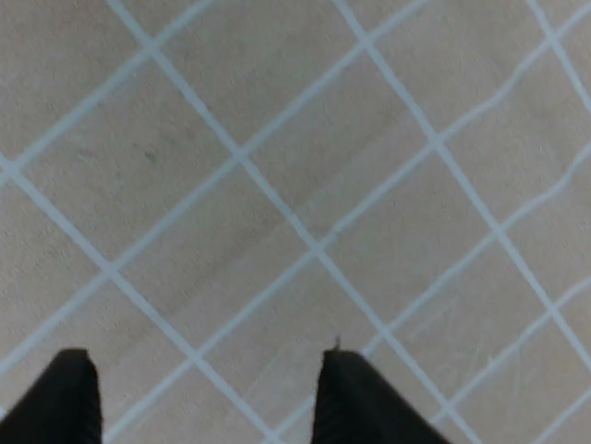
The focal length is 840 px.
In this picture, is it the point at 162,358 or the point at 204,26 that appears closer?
the point at 204,26

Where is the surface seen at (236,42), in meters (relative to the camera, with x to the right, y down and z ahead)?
(-0.016, -0.048, 0.221)

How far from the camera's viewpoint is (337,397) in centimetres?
10.8

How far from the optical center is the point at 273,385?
0.838ft

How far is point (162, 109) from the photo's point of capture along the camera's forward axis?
21.7 cm

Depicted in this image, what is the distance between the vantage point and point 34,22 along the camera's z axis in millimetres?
198

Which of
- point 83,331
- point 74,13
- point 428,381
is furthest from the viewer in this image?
point 428,381

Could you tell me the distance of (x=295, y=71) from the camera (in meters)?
0.23

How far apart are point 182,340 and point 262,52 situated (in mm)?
84

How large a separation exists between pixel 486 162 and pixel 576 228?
45 mm

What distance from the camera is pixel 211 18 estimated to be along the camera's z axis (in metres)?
0.22

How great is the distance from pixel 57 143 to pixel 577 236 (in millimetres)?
174

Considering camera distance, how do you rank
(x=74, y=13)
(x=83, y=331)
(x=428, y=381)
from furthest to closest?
(x=428, y=381) → (x=83, y=331) → (x=74, y=13)

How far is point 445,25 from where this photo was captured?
0.25m

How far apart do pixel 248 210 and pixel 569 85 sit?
0.360 feet

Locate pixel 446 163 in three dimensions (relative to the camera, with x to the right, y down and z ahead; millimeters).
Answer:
(45, -18, 259)

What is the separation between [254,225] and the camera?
0.24 m

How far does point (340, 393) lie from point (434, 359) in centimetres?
17.8

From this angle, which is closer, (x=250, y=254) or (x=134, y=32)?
(x=134, y=32)

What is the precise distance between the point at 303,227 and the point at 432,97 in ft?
0.18

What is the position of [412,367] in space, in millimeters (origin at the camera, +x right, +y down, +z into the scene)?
(37, 46, 276)

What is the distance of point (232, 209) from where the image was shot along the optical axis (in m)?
0.23
